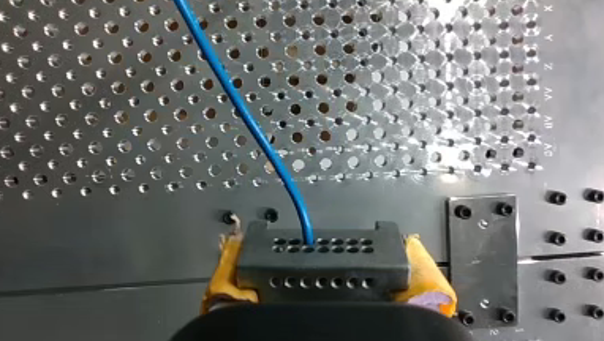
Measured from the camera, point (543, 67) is 34 cm away.
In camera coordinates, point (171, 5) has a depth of 33 cm.
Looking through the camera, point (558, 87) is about 34 cm away.
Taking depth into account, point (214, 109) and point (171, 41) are 5 cm apart.
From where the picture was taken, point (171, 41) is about 33 cm away.
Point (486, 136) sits 34 cm from the camera.
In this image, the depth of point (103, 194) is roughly 34 cm.
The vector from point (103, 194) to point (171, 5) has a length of 14 cm.
